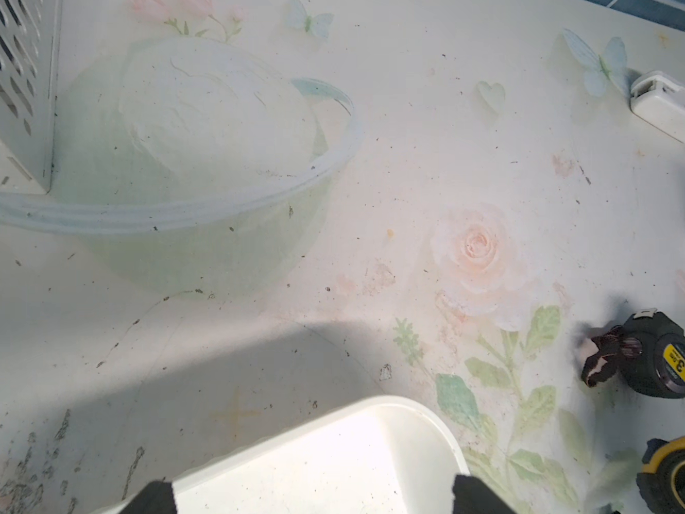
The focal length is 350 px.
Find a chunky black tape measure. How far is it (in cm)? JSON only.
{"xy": [644, 350], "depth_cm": 29.7}
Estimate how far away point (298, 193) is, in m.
0.27
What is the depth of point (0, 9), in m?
0.18
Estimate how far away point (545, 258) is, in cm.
33.4
